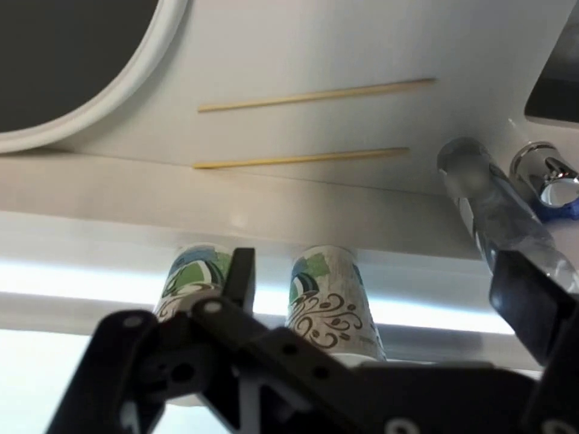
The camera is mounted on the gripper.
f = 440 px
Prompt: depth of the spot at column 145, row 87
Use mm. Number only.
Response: 404

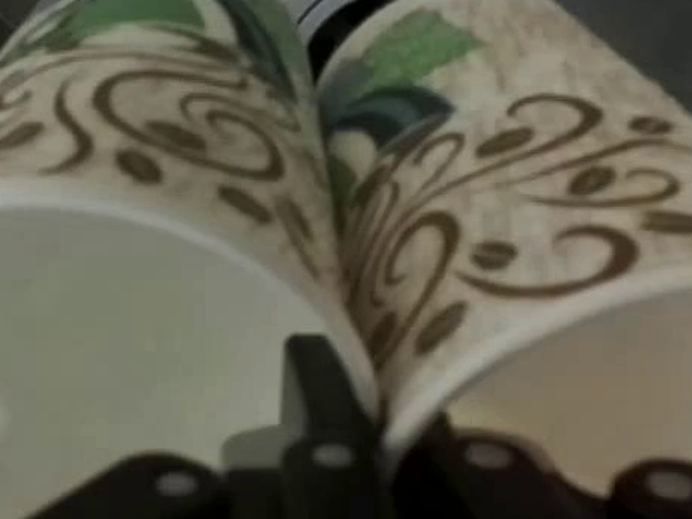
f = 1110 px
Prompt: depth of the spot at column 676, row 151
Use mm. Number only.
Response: 168

